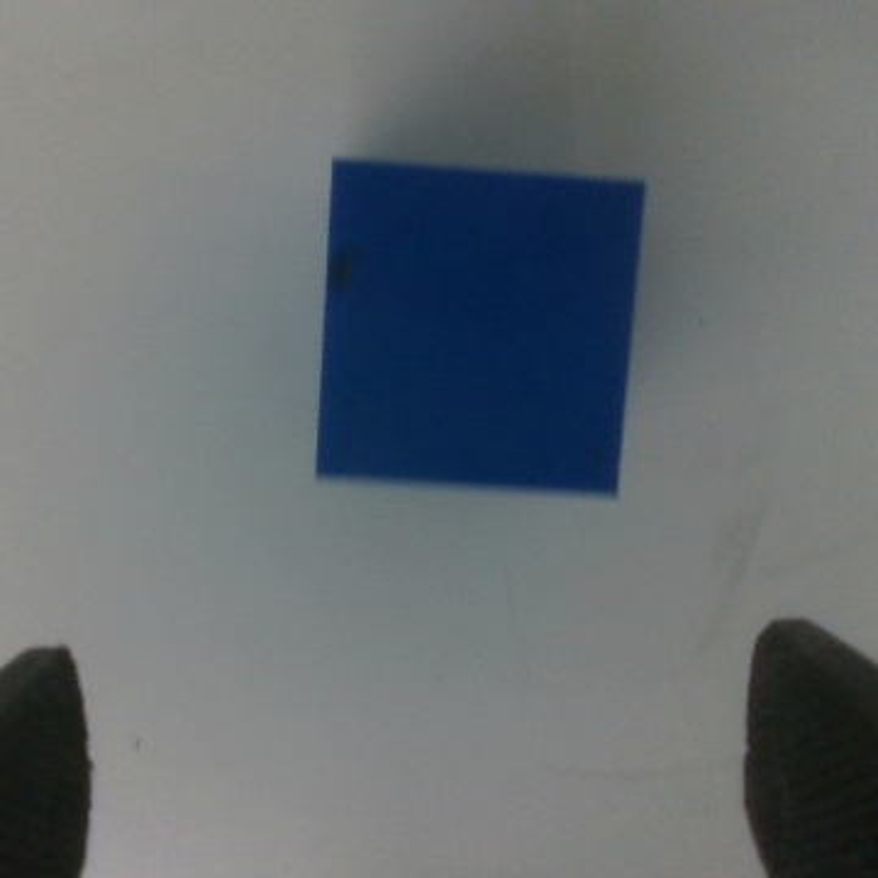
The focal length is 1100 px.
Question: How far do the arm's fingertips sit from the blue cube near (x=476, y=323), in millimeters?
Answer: Roughly 70 mm.

